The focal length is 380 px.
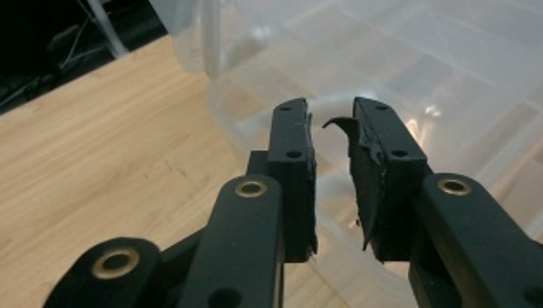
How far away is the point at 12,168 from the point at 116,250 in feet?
1.244

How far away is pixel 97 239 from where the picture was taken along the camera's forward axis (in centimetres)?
30.4

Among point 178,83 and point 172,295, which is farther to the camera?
point 178,83

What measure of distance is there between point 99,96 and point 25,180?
0.381ft

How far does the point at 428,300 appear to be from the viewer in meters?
0.072

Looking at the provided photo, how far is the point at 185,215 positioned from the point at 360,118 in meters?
0.224

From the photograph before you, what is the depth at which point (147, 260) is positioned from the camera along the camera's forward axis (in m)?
0.063

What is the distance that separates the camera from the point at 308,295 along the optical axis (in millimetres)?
244

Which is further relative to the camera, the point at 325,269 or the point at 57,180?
the point at 57,180

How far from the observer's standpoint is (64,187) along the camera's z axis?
0.346 metres

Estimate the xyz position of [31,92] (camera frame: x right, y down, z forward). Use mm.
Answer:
(-1004, -261, 1658)

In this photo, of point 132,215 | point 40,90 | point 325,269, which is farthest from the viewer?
point 40,90

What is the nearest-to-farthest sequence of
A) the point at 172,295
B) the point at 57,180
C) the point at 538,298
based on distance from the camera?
the point at 538,298
the point at 172,295
the point at 57,180

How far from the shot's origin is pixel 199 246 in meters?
0.063

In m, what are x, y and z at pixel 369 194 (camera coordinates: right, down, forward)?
(0.025, 0.010, 0.093)

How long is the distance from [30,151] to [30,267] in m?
0.137

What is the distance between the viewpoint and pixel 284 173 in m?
0.085

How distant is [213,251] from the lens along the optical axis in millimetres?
62

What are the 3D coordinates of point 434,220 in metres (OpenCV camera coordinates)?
(0.030, 0.012, 0.067)

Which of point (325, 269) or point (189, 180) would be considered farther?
point (189, 180)

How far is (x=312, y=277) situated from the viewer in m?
0.251

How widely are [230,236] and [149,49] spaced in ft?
1.511
